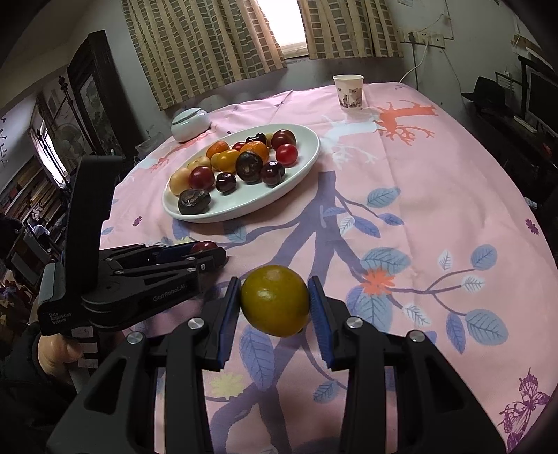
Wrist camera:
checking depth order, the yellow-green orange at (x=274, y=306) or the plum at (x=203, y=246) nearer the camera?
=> the yellow-green orange
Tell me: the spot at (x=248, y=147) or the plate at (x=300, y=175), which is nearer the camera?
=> the plate at (x=300, y=175)
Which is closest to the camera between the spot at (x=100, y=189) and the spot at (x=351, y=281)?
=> the spot at (x=100, y=189)
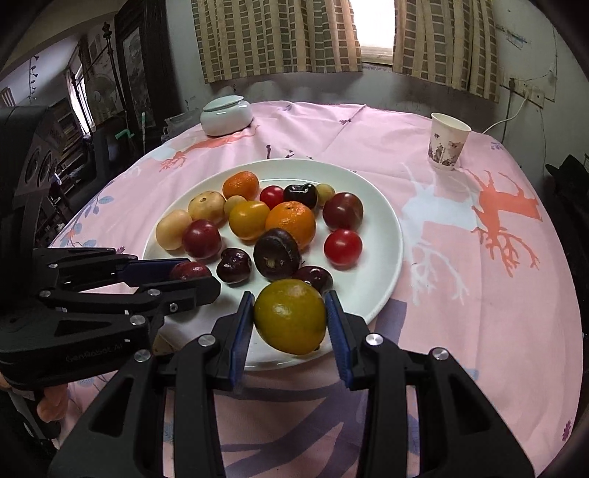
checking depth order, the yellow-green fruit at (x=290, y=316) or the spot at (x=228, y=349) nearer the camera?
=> the spot at (x=228, y=349)
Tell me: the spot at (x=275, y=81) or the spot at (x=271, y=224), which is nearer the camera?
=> the spot at (x=271, y=224)
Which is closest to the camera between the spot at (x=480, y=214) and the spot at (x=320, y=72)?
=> the spot at (x=480, y=214)
